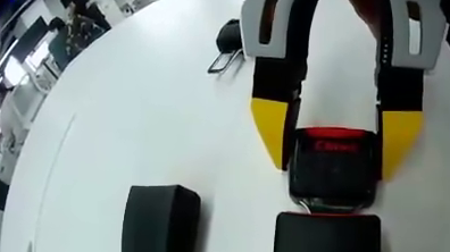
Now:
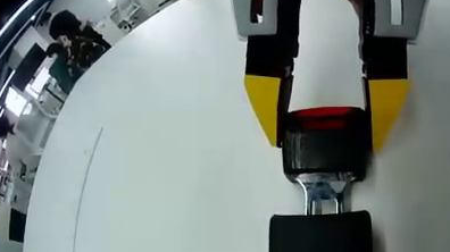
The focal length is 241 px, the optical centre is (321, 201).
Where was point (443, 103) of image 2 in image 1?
[315, 92]
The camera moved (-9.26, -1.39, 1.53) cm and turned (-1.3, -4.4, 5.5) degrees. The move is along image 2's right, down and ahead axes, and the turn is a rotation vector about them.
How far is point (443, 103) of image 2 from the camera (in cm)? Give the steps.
Match in image 1: (315, 92)
Lens distortion: too large to triangulate
Estimated depth ≈ 15.5 cm
